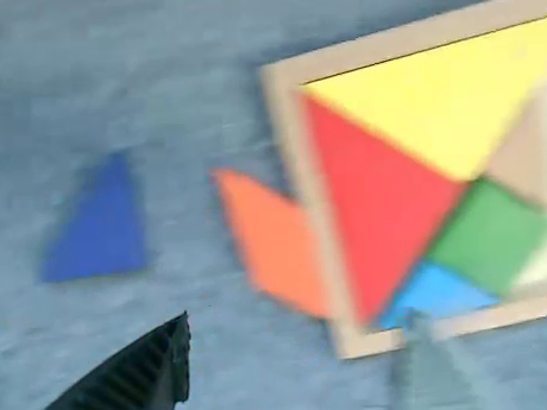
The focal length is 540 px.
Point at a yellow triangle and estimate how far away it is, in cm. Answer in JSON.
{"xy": [445, 101], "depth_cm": 18.3}
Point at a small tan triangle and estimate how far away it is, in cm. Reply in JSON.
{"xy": [516, 165], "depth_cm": 19.5}
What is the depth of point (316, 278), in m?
0.207
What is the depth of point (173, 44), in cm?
18.7
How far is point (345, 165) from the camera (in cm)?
19.1
